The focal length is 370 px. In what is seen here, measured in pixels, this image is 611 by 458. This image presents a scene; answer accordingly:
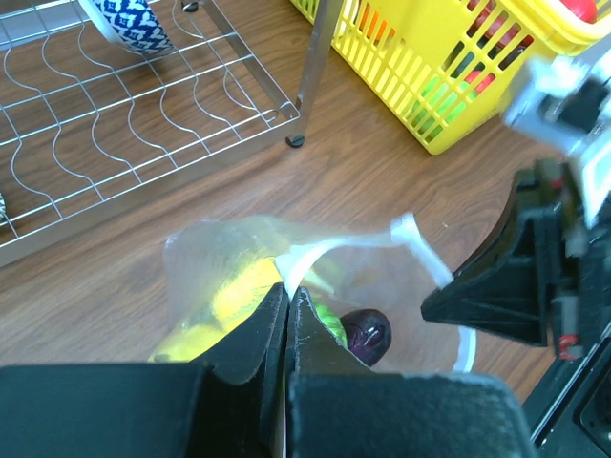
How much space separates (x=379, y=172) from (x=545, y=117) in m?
0.326

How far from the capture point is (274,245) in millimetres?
406

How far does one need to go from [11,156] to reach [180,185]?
0.574 ft

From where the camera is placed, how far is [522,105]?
0.167 metres

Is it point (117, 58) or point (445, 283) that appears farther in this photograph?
point (117, 58)

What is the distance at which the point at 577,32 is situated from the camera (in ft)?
0.924

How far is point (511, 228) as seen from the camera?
0.672ft

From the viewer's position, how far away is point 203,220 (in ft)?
1.361

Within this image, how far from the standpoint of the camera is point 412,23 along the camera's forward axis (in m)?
0.406

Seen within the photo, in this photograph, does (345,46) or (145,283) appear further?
(345,46)

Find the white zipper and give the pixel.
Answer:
[353,239]

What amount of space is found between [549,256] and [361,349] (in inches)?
5.87

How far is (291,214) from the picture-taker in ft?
1.447

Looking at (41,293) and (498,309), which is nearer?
(498,309)

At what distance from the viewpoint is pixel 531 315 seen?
228 mm

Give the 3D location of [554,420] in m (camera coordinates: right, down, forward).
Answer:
(0.274, 0.213, 0.416)

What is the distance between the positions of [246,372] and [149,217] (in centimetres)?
37.7

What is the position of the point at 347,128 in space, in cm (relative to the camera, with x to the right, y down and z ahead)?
(4.9, -14.1, 50.6)
